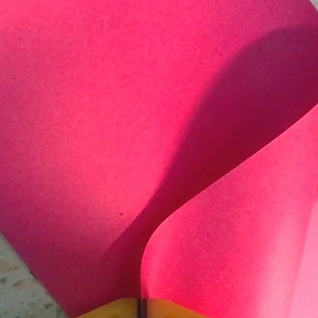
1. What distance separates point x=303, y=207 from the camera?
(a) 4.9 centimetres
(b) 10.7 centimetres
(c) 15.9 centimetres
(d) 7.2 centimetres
b
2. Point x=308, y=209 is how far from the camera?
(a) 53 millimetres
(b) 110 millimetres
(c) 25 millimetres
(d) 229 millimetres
b
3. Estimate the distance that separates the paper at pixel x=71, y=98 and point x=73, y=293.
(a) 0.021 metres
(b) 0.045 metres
b
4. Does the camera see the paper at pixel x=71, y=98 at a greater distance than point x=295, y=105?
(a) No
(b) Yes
a
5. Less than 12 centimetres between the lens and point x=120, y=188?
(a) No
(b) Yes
b
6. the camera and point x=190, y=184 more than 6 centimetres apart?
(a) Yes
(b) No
a
